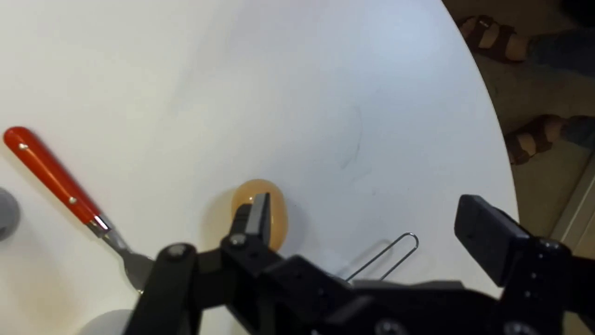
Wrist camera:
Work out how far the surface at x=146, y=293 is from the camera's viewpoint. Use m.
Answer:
I'd say 0.090 metres.
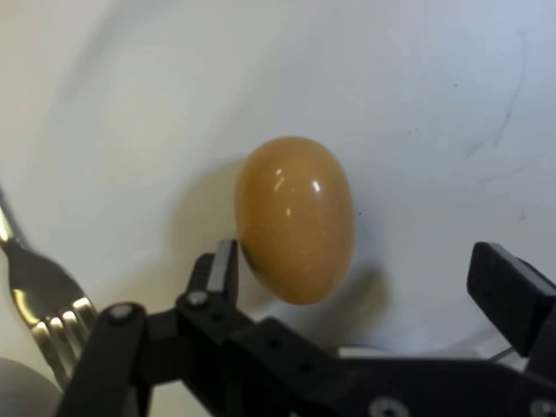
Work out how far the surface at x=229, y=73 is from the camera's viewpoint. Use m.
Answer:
I'd say 0.174 metres.
